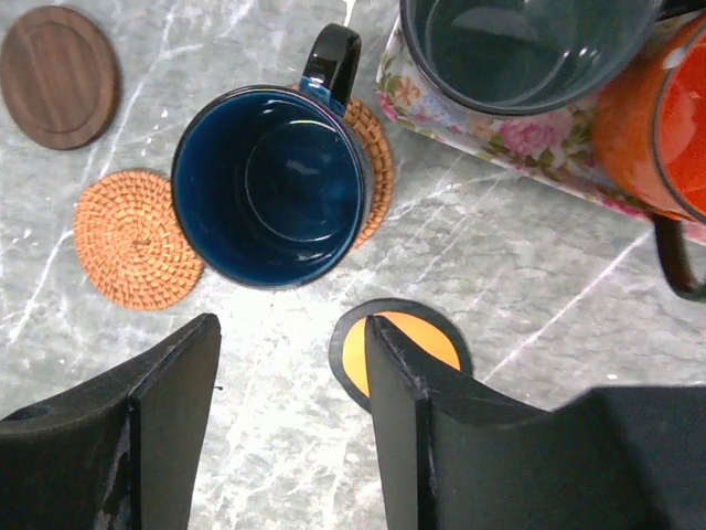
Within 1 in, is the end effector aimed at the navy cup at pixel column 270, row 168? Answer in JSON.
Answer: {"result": false}
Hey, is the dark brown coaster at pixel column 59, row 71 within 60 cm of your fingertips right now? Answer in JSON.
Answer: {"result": true}
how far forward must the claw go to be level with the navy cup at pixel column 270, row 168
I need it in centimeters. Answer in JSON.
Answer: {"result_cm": 13.8}
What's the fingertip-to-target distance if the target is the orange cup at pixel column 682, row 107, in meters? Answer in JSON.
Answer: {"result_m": 0.232}
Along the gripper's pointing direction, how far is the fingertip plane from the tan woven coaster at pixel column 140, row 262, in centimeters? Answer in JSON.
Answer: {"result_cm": 13.1}
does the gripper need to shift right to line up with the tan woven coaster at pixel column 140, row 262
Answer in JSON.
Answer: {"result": false}
